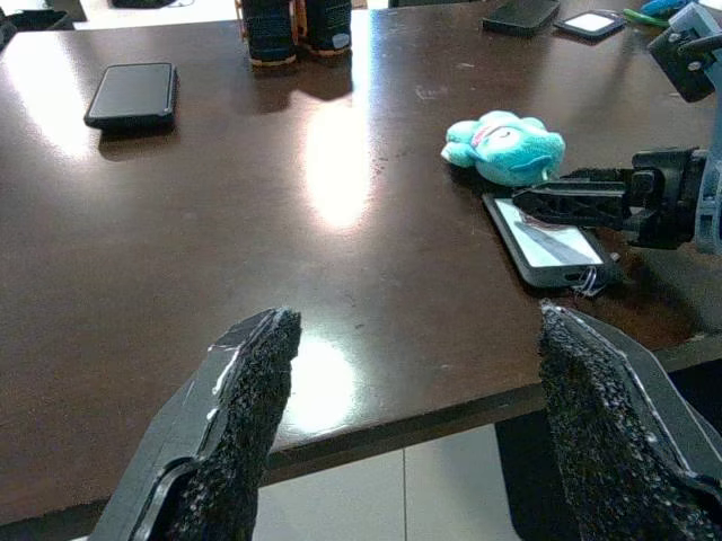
**Distance from camera: which is greater, the black phone at (x=133, y=96) or the teal plush keychain?**
black phone

**Whats the length of the teal plush keychain
(Unit: meters) Number only.**
0.095

